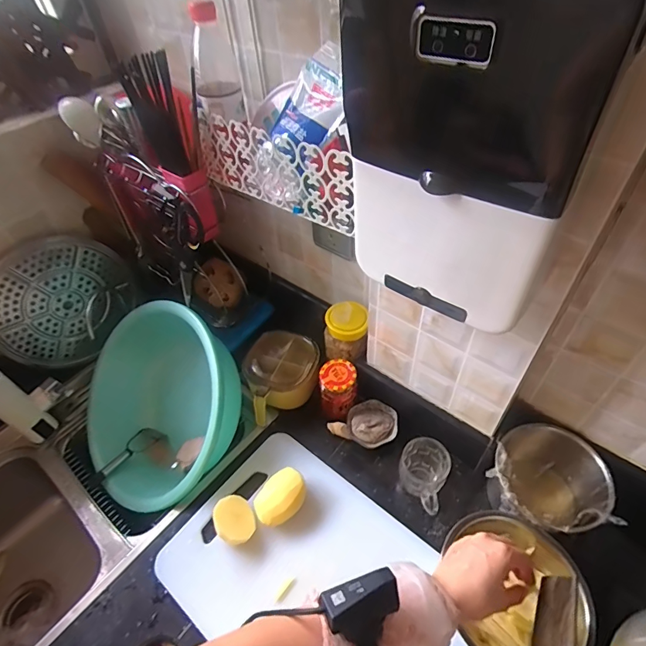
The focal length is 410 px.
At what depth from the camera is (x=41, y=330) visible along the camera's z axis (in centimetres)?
81.2

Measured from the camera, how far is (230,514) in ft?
2.054

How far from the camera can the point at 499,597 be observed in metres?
0.453

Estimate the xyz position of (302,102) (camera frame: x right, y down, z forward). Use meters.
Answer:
(-0.027, -0.298, 0.554)

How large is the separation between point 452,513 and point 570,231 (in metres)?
0.501

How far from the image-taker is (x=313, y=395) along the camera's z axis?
80.8 cm

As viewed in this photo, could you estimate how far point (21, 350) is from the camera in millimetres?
794

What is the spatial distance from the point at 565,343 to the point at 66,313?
2.943ft

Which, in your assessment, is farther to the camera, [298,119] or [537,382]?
[537,382]

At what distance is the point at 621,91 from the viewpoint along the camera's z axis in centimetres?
28.9

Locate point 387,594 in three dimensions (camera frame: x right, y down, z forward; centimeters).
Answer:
(6.0, 25.0, 37.6)

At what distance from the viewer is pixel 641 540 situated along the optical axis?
0.801 meters

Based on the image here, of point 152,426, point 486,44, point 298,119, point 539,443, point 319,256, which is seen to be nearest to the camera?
point 486,44

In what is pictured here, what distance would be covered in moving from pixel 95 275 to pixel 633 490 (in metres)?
1.181

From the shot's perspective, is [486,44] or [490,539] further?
[490,539]

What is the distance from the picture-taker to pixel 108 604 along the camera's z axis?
61.3cm

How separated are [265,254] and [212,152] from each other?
269 millimetres

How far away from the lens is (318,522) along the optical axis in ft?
2.187

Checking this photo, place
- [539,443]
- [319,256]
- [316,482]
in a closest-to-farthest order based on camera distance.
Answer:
[539,443]
[316,482]
[319,256]

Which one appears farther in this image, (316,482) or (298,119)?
(316,482)

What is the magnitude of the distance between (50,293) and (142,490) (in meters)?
0.421

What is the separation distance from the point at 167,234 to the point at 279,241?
0.763 ft

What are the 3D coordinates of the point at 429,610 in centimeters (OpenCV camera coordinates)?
(10.3, 27.9, 39.7)
